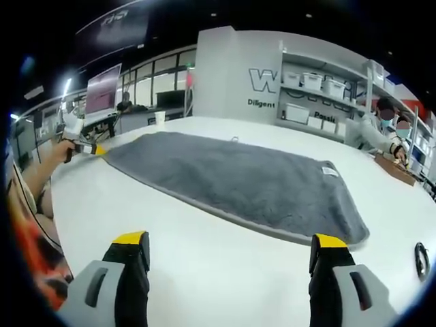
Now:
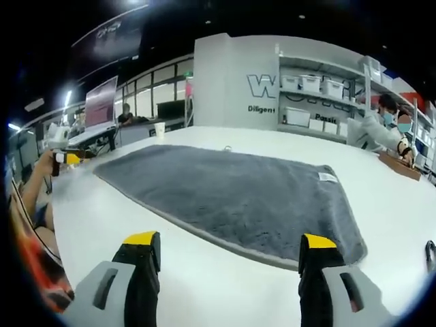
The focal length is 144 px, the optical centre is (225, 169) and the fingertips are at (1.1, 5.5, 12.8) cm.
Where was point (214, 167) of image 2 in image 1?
[223, 156]
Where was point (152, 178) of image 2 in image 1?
[161, 164]
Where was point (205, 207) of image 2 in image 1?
[215, 192]
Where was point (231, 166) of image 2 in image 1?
[239, 156]
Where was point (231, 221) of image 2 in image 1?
[242, 205]
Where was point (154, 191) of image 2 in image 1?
[164, 176]
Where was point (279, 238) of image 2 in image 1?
[289, 221]
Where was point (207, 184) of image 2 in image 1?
[215, 171]
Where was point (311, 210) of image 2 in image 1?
[320, 198]
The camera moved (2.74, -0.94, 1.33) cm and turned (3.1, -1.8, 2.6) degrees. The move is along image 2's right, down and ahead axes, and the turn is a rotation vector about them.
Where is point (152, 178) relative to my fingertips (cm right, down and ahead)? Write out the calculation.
Match in image 1: (161, 164)
Lens distortion: too large to triangulate
Depth by eye ≈ 30.3 cm
Right of the camera ≈ -16.8 cm
Down from the camera ≈ 2.1 cm
Offset = (right, down, depth) - fingertips = (-16.8, 2.1, 30.3) - (1.1, 5.5, 12.8) = (-17.9, -3.4, 17.5) cm
Between the fingers? no
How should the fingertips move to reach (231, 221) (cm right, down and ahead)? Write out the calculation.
Match in image 1: (242, 205)
Lens distortion: small
With the camera's turn undone = (242, 205) rotated by (-3.1, 1.8, -2.6) degrees = (249, 213)
Shift in x = 249 - 231 = 18 px
Pixels from centre = 249 - 225 = 24 px
Depth = (focal length · move right - pixels from centre · move ahead) / shift = (144 · 2.74 - 24 · 1.33) / 18 = (394.56 - 31.92) / 18 = 362.64 / 18 = 20.1 cm
Right of the camera ≈ 0.8 cm
Down from the camera ≈ 7.5 cm
Offset = (right, down, depth) - fingertips = (0.8, 7.5, 20.1) - (1.1, 5.5, 12.8) = (-0.3, 2.0, 7.3) cm
Between the fingers? no
